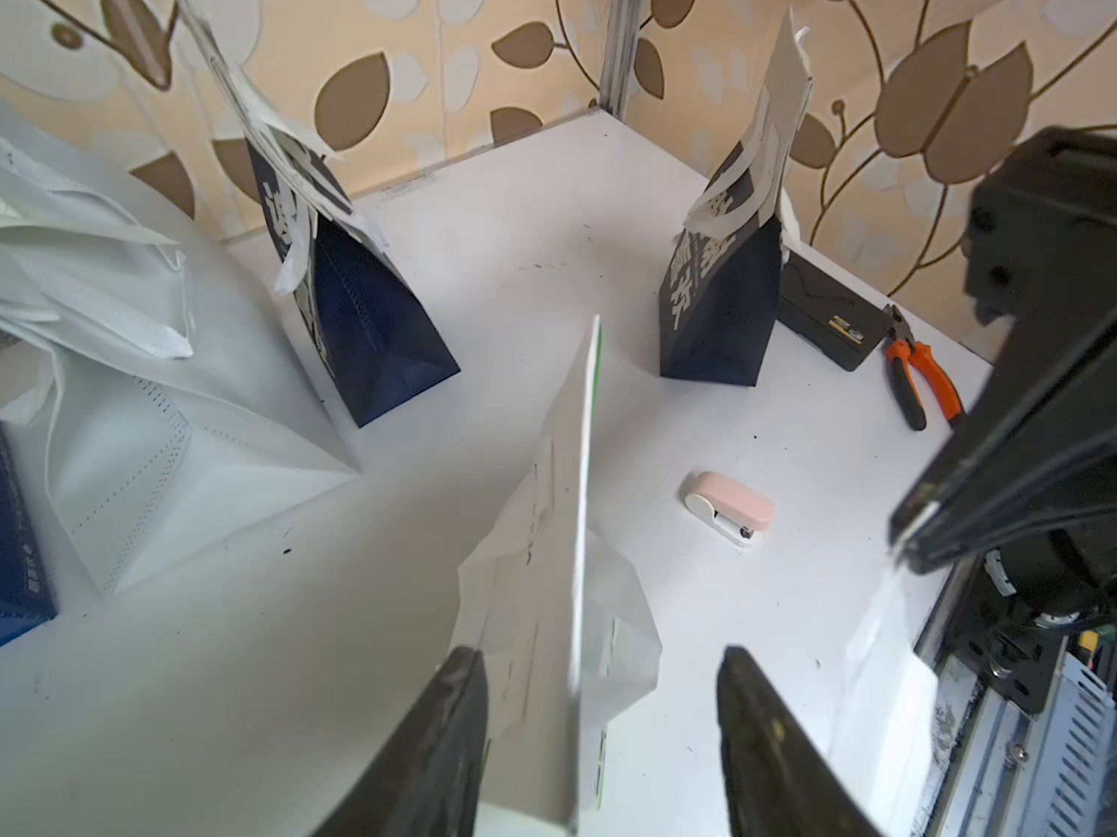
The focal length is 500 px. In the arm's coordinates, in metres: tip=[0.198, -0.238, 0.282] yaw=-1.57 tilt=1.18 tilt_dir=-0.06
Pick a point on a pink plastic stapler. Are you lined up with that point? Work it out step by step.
Pink plastic stapler: at (727, 506)
Where the gripper would land if lowered vertically: (531, 791)
Error right in the picture ≈ 0.138 m
Error up in the picture ≈ 0.169 m
Picture right, in the arm's axes = (cos(yaw), sin(yaw)) = (cos(-1.57), sin(-1.57)) = (0.001, -1.000)
Picture up, in the arm's axes = (-sin(yaw), cos(yaw)) = (1.000, 0.001)
Move = error right × picture right + error up × picture up = 0.138 × (0.001, -1.000) + 0.169 × (1.000, 0.001) = (0.169, -0.138) m
Target = tip + move = (0.198, -0.238) + (0.169, -0.138) = (0.367, -0.376) m
Length of the move = √(0.169² + (-0.138)²) = 0.218 m
Lined up (within 0.02 m)? 0.218 ≥ 0.02, so no
